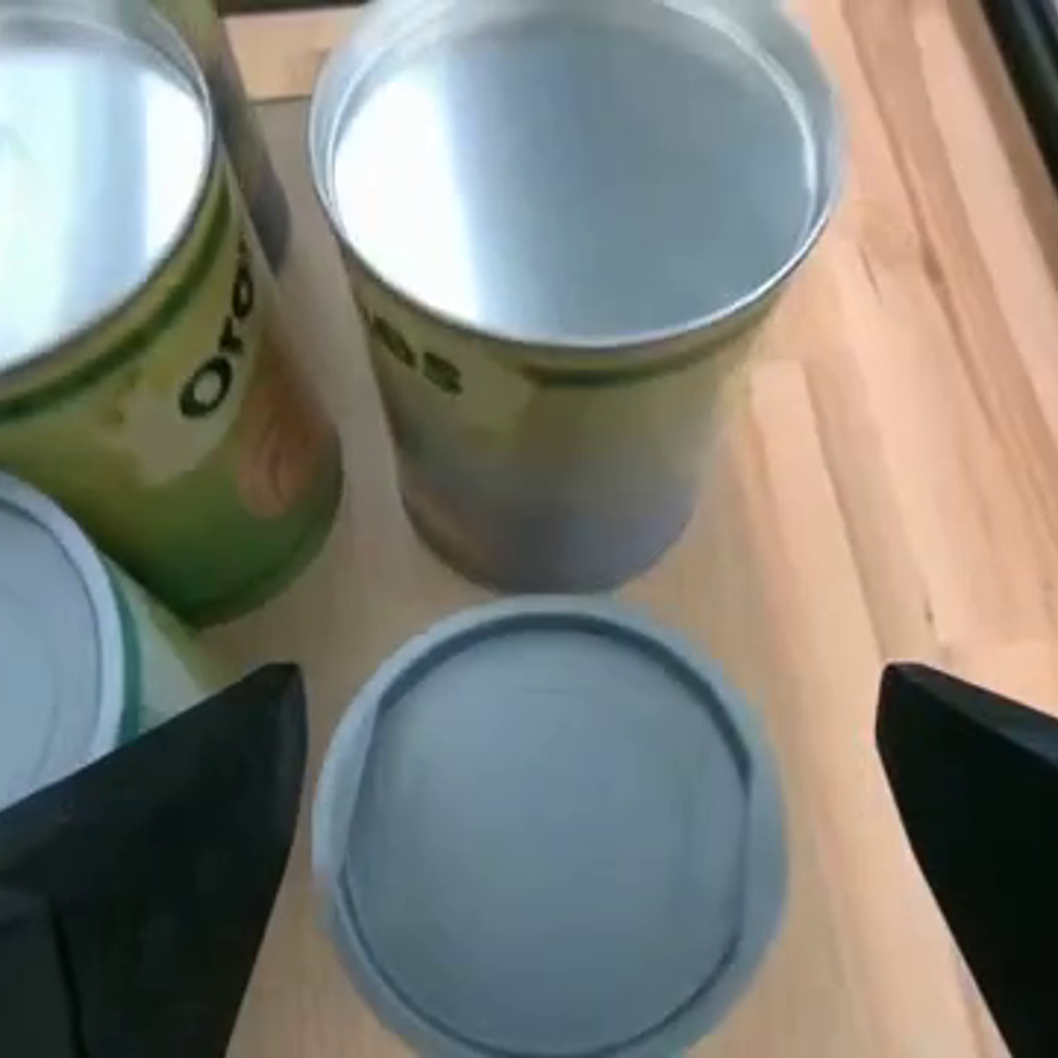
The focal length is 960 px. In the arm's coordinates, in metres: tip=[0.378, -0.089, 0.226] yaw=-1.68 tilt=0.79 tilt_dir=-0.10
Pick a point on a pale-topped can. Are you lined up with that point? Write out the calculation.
Pale-topped can: pixel (539, 800)
Going straight down, the gripper lands at: (596, 739)
Error right in the image ~ -0.007 m
Error up in the image ~ -0.008 m
Image right, in the arm's axes = (cos(yaw), sin(yaw)) = (cos(-1.68), sin(-1.68)) = (-0.109, -0.994)
Image up, in the arm's axes = (-sin(yaw), cos(yaw)) = (0.994, -0.109)
Move = error right * image right + error up * image up = -0.007 * (-0.109, -0.994) + (-0.008) * (0.994, -0.109) = (-0.007, 0.008) m
Target = tip + move = (0.378, -0.089) + (-0.007, 0.008) = (0.371, -0.081) m
Distance to move = sqrt((-0.007)**2 + 0.008**2) = 0.011 m
Lined up (within 0.02 m)? 0.011 < 0.02, so yes
